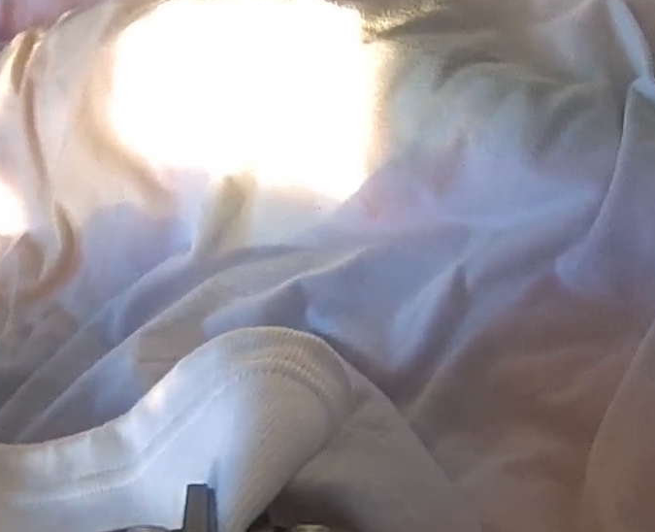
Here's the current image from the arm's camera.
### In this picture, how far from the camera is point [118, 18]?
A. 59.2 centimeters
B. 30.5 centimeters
B

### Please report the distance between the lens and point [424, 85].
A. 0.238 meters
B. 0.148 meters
A

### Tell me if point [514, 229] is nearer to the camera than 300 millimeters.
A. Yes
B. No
A

